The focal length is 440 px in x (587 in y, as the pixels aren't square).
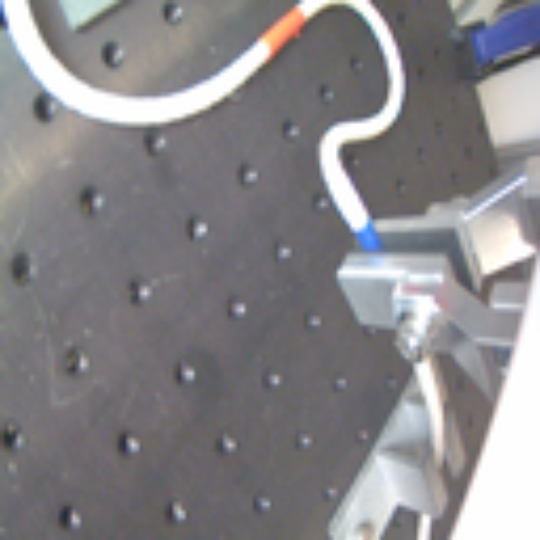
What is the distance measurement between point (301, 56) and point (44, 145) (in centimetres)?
10.2

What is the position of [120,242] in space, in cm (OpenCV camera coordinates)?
(-4.3, -0.6, 12.5)

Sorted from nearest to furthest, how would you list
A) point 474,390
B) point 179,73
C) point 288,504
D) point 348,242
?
point 179,73
point 288,504
point 348,242
point 474,390

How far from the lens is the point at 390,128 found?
7.90 inches

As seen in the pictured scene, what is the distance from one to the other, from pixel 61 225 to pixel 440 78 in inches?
8.21

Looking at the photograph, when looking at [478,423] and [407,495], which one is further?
[478,423]

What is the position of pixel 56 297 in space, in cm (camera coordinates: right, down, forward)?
(-5.8, 0.6, 11.4)

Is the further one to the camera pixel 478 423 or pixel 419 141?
pixel 478 423

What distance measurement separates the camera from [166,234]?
13.4 centimetres

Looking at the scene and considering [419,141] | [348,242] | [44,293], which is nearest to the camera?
[44,293]

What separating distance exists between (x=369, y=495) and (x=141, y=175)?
5.46 inches

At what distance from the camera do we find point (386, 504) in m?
0.191

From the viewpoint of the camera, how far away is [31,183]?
0.359ft

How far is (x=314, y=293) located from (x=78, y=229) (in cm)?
9.0

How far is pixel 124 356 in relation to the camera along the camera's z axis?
125 mm

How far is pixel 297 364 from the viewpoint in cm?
16.4

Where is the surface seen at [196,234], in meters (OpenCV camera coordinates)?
(-0.023, -0.009, 0.144)

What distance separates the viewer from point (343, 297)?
17.9 cm

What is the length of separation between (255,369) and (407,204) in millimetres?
103

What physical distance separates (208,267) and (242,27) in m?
0.067

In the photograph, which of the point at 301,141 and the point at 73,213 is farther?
the point at 301,141

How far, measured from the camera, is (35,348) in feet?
0.359

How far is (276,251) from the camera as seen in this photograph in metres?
0.164
